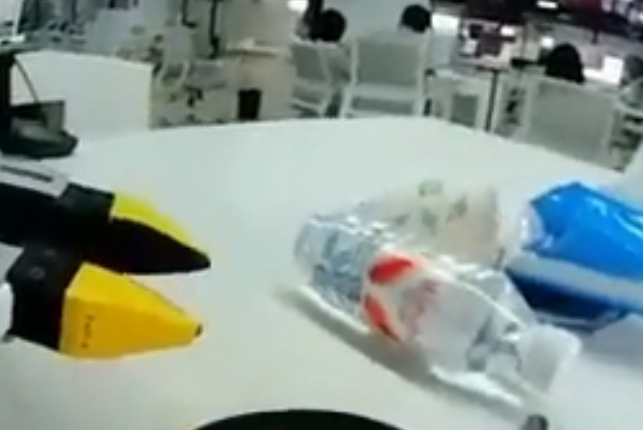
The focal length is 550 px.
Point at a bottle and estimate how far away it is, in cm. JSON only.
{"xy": [456, 312], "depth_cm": 26.9}
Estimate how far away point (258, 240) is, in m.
0.432
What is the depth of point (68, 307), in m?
0.164
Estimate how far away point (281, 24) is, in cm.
494.9
